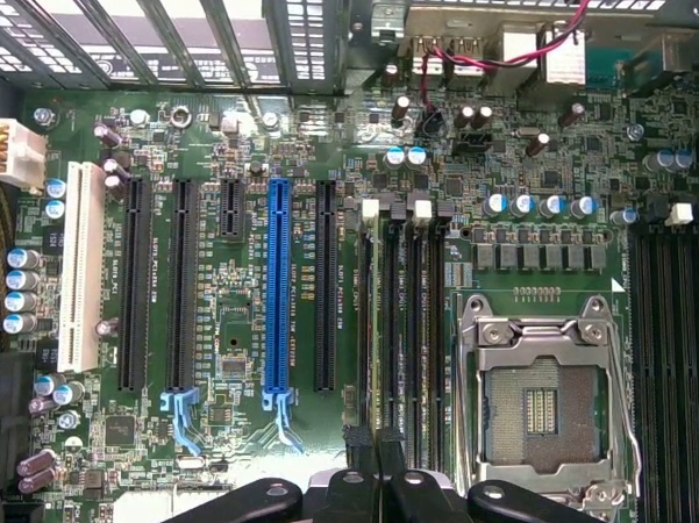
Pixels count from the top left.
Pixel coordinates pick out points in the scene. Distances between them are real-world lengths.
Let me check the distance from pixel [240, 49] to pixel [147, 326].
Roughly 121 mm.

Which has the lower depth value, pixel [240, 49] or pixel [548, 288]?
It's pixel [240, 49].

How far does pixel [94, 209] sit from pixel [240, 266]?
Estimated: 65 mm.

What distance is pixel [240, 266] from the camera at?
The camera is 203 mm from pixel [240, 266].

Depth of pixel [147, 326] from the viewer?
Estimated at 198 mm.

